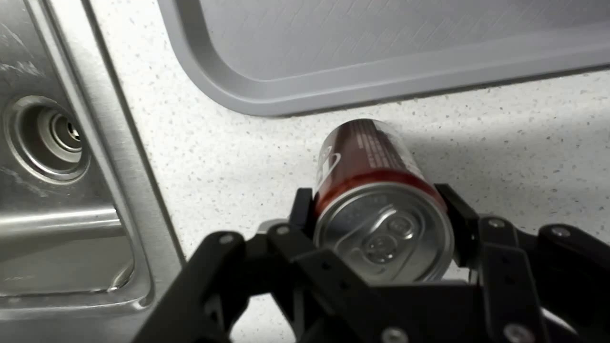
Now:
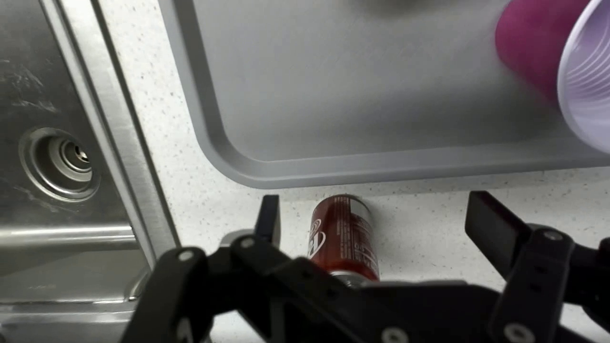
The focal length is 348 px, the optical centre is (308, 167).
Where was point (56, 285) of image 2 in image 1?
[38, 275]
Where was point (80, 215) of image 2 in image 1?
[71, 199]
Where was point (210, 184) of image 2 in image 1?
[198, 122]
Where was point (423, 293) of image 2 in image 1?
on the gripper
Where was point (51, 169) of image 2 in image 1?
[41, 148]
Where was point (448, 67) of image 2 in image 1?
out of view
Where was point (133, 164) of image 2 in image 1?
[101, 100]
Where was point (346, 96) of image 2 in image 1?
out of view
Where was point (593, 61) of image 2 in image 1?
out of view
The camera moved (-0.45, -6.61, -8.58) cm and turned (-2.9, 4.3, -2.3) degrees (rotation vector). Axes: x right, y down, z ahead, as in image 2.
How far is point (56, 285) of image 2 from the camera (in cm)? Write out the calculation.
Same point in image 1: (38, 275)
Lens distortion: small
Corrected for the turn = (38, 275) rotated by (2.9, -4.3, 2.3) degrees = (-6, 250)
Disparity in x = -6 - 56 = -62 px
Pixels from centre = -6 - 308 = -314 px
Depth = (focal length · move right - pixels from centre · move ahead) / disparity = (348 · (-0.45) - (-314) · (-8.58)) / (-62) = (-156.6 - 2694.12) / (-62) = -2850.72 / (-62) = 46.0 cm
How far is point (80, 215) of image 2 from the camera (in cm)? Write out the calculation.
Same point in image 1: (71, 199)
Lens distortion: small
Corrected for the turn = (71, 199) rotated by (2.9, -4.3, 2.3) degrees = (31, 172)
Disparity in x = 31 - 80 = -49 px
Pixels from centre = 31 - 308 = -277 px
Depth = (focal length · move right - pixels from centre · move ahead) / disparity = (348 · (-0.45) - (-277) · (-8.58)) / (-49) = (-156.6 - 2376.66) / (-49) = -2533.26 / (-49) = 51.7 cm
